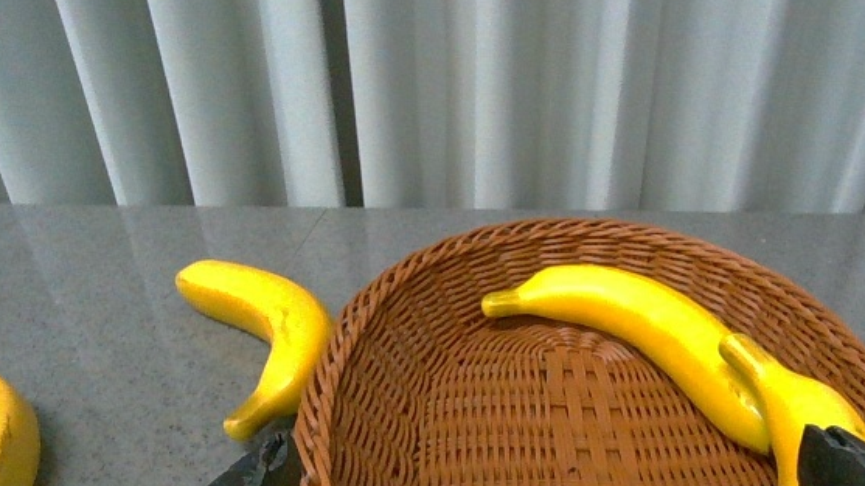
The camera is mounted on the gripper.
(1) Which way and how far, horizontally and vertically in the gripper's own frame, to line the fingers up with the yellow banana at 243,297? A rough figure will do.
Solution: left by 16 cm and down by 12 cm
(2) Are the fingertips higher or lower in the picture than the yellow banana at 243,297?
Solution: lower
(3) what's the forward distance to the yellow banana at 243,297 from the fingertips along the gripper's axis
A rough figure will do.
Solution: 27 cm
